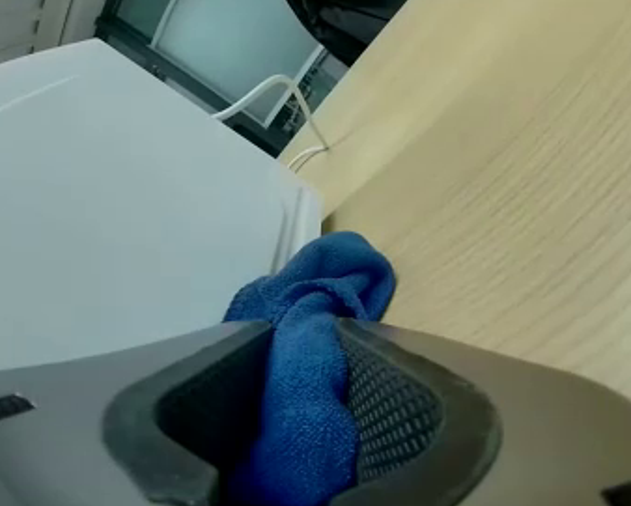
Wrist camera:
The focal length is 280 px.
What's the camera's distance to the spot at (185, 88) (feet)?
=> 6.8
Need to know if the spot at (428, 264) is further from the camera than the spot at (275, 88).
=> no
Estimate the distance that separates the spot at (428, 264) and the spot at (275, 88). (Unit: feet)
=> 8.2
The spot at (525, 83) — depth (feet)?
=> 0.4
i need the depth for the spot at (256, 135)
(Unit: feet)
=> 7.8
